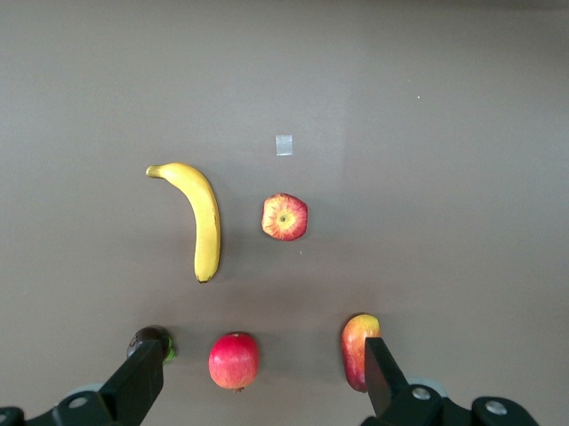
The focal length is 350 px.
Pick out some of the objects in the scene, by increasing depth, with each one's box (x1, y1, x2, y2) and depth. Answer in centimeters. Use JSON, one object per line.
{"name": "red apple", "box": [261, 193, 308, 241], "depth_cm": 47.7}
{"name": "yellow banana", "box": [146, 162, 220, 283], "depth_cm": 49.5}
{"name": "red apple", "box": [209, 333, 260, 392], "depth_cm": 49.8}
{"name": "red apple", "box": [341, 313, 381, 392], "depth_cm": 51.9}
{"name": "clear tape square", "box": [276, 135, 293, 156], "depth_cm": 52.1}

